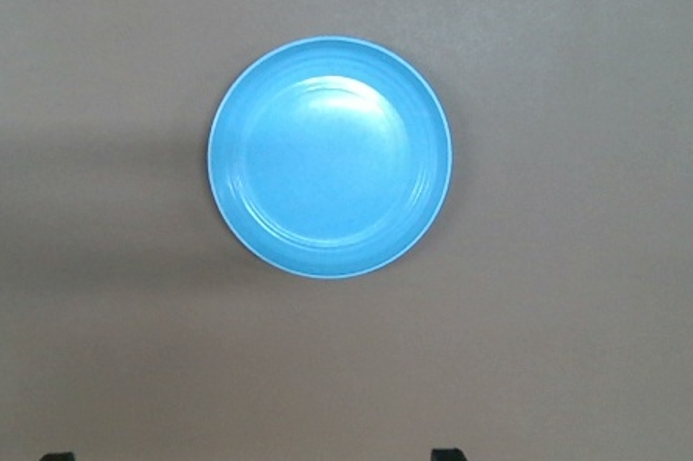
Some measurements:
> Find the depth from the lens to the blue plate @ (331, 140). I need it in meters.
approximately 0.50 m
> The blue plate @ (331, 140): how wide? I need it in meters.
approximately 0.20 m
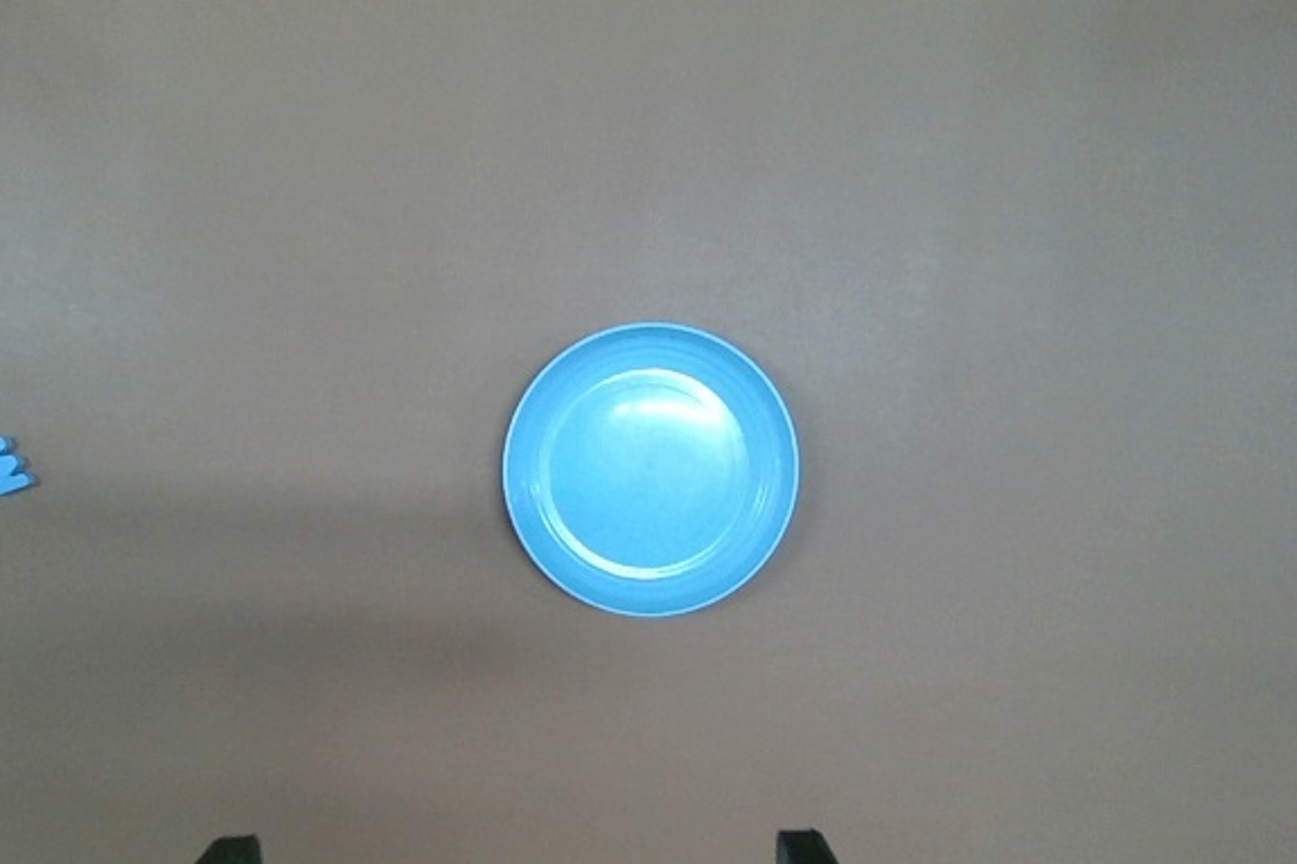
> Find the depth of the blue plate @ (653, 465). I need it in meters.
approximately 0.60 m
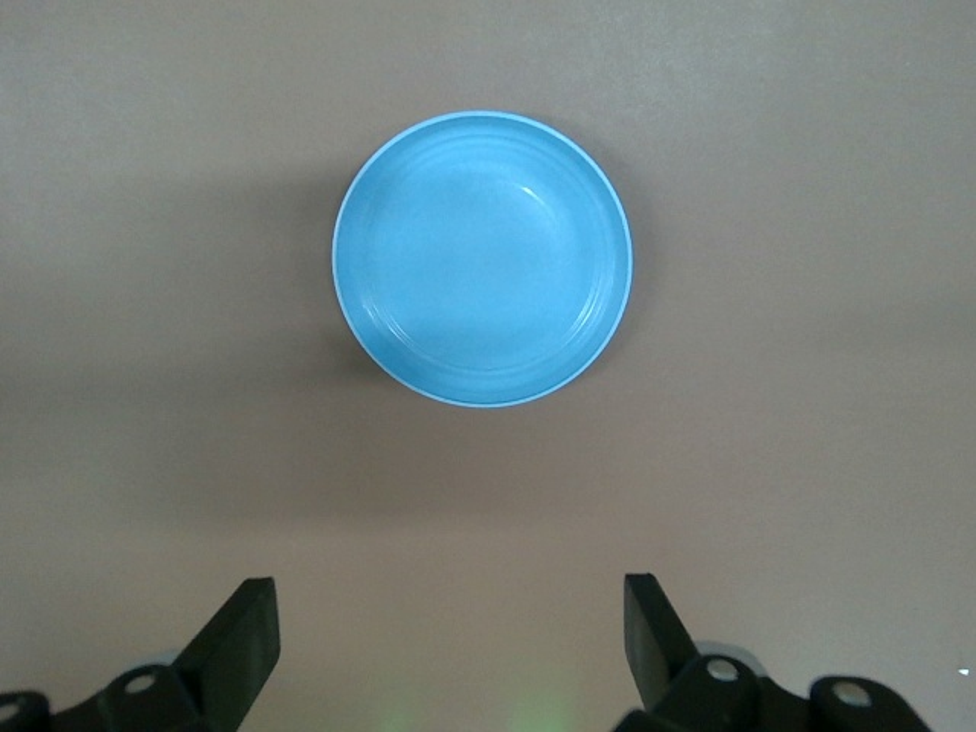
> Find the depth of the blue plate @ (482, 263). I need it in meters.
approximately 0.40 m
